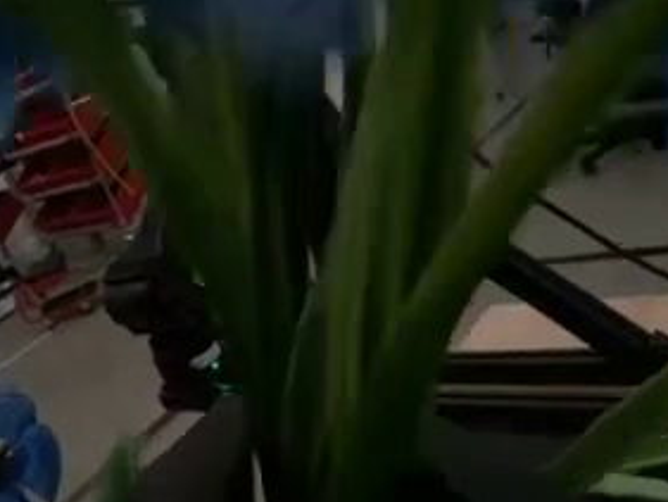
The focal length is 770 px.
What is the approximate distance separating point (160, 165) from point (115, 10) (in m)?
0.017

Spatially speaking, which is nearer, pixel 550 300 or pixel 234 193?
pixel 234 193

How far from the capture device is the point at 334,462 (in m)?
0.087

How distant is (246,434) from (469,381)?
537mm

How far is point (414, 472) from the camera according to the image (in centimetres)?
8.5

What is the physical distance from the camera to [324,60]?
0.083 m

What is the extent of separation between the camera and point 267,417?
8.9 centimetres

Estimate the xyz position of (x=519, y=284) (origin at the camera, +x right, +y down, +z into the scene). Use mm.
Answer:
(115, 22, 502)

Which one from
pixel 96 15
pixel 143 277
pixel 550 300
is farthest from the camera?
pixel 143 277

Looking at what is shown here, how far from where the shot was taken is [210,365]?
2.463 ft

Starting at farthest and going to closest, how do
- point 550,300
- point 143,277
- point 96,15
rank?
point 143,277, point 550,300, point 96,15

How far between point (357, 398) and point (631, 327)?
0.442m

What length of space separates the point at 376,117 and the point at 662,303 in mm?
614

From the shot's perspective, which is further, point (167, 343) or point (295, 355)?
point (167, 343)

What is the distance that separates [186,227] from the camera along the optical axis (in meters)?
0.087

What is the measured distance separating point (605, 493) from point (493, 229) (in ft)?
1.336

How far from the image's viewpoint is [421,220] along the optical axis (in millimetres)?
85

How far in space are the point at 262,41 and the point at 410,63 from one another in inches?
0.61

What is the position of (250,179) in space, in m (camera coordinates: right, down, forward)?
(-0.010, -0.008, 0.087)

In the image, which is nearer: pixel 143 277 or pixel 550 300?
pixel 550 300

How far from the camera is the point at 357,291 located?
0.280 ft

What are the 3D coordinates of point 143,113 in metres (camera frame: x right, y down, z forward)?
(-0.021, -0.015, 0.084)

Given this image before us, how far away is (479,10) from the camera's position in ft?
0.266
